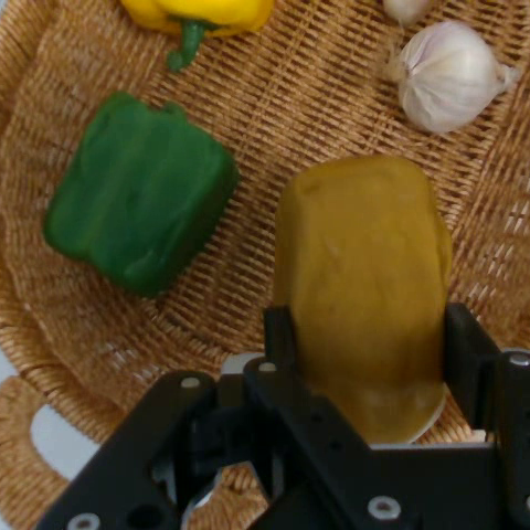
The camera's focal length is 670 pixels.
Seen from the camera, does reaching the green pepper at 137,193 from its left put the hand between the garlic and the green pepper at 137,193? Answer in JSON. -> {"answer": "no"}
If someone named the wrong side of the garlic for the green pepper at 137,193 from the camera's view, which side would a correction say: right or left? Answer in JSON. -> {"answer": "left"}
